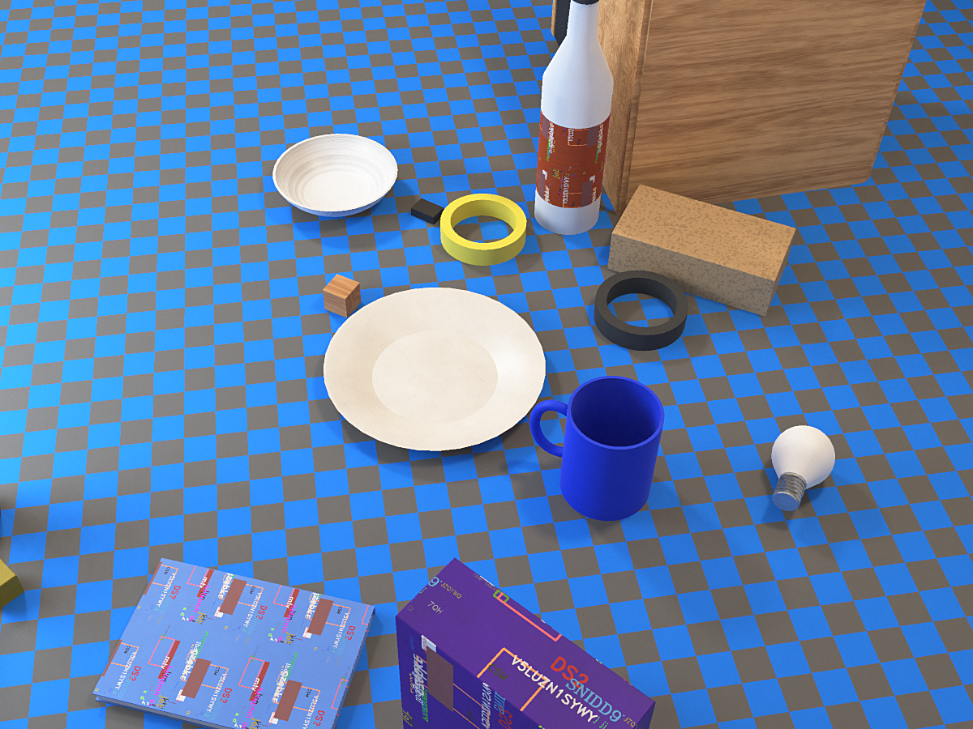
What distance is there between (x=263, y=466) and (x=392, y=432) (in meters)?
0.128

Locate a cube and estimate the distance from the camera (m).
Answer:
(341, 296), 1.265 m

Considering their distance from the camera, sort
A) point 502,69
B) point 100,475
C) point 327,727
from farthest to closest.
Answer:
1. point 502,69
2. point 100,475
3. point 327,727

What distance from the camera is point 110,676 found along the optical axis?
979mm

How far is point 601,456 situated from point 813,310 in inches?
15.51

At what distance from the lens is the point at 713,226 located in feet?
4.308

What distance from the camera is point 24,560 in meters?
1.067

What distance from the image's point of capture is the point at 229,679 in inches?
38.54

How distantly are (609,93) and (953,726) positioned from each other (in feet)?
2.292

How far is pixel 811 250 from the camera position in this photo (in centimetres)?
137.1

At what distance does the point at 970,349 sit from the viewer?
1.268m

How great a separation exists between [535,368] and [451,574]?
1.381 feet

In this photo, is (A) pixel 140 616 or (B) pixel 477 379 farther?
(B) pixel 477 379

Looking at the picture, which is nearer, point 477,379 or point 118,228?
point 477,379

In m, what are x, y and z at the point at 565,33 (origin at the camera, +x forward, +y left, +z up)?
(1.584, -0.105, 0.441)

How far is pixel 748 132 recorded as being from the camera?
53.31 inches

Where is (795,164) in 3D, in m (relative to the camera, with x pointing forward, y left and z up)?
(1.408, -0.367, 0.237)

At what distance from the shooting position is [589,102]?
124.8 cm

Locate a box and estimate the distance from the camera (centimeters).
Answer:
[702,248], 128.8 centimeters
